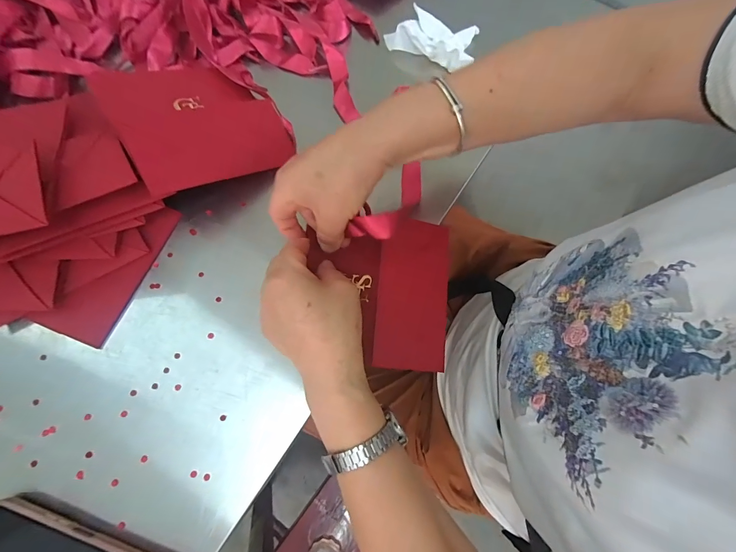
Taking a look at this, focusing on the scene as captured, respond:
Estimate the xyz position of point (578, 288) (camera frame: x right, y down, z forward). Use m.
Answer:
(0.163, 0.010, 0.254)

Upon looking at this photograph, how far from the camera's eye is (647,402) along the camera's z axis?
18.1 cm

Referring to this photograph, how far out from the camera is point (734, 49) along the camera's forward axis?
0.183 m

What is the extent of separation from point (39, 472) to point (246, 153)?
0.315m

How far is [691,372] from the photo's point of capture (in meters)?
0.175

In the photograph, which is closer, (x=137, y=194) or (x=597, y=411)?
(x=597, y=411)

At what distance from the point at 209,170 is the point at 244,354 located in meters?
0.171

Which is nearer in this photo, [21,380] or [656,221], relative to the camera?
[656,221]

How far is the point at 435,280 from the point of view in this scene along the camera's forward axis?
31.7 cm

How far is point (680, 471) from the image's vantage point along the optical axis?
149 millimetres

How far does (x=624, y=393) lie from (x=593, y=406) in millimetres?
20

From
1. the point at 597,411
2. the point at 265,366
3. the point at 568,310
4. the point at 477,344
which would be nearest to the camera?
the point at 597,411

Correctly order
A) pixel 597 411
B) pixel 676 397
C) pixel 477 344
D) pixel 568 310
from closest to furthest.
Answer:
pixel 676 397 < pixel 597 411 < pixel 568 310 < pixel 477 344

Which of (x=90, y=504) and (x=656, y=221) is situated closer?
(x=656, y=221)

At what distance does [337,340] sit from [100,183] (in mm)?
233

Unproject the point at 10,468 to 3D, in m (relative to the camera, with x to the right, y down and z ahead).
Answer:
(-0.285, 0.154, 0.262)

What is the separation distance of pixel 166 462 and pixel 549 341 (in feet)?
1.061

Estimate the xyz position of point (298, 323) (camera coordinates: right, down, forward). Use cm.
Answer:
(-4.9, 3.4, 23.3)

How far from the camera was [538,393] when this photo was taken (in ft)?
0.822

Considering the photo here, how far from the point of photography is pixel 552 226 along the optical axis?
1322 mm

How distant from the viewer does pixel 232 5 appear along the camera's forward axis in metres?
0.388

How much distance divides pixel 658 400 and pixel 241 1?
1.765 ft

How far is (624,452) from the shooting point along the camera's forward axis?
173mm
